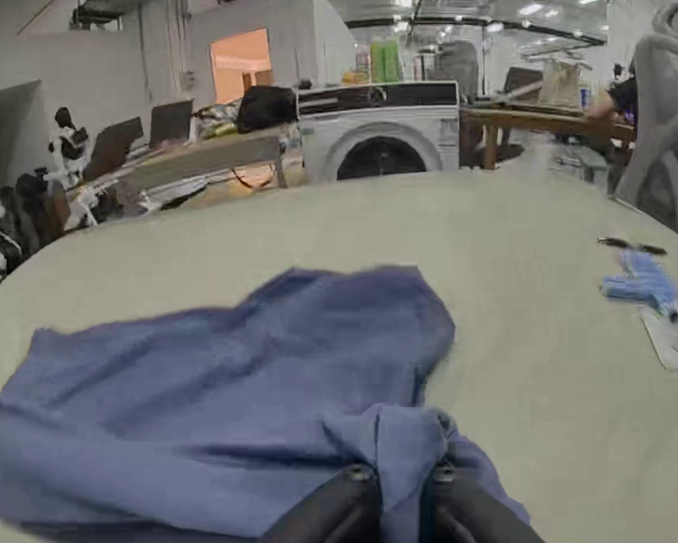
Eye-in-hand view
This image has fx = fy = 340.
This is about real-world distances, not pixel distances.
The point at 394,319 and the point at 405,385 are 9.0 cm apart.
The point at 191,139 has a depth from the camera of 137.8 cm.
Taking the point at 394,319 as the reference, the point at 371,15 is farther away by 586.4 cm.
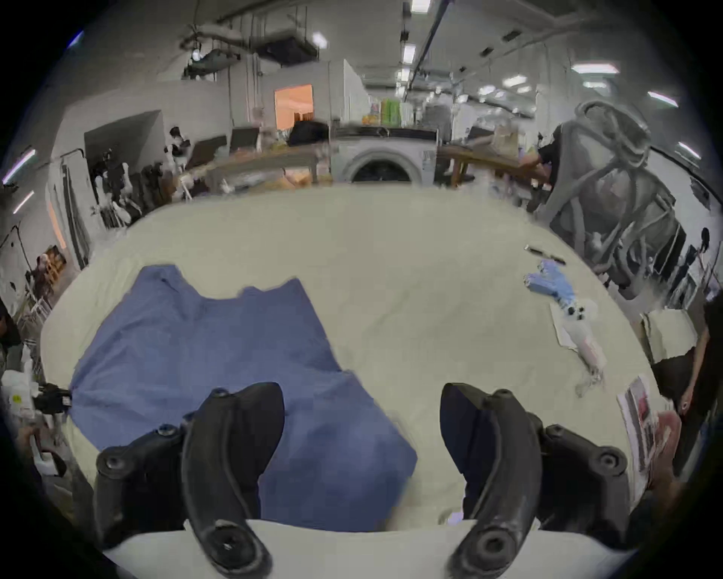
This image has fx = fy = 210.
The point at 531,376 and the point at 262,267 are 43.6 cm apart.
The point at 314,283 has a depth from the camera of 31.9 cm.
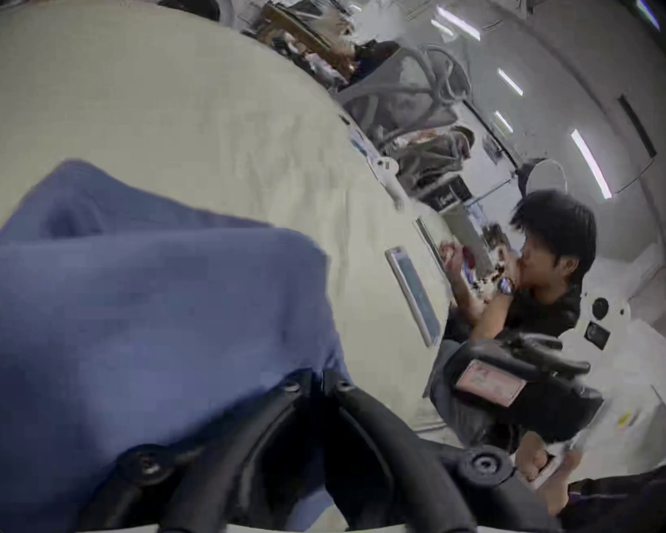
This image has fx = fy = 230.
The point at 267,364 and the point at 192,96 are 25.1 cm apart.
The point at 380,362 has a depth from the camera of 20.2 cm.
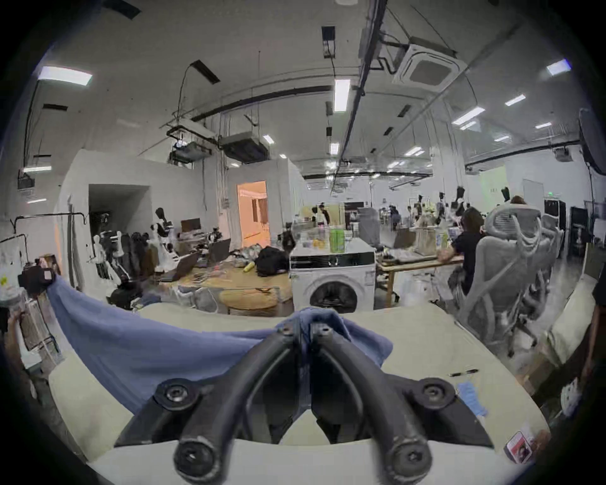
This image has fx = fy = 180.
The point at 220,227 and the point at 366,245 are 548.3 cm apart.
The point at 417,164 has a depth from the camera of 644.8 cm.
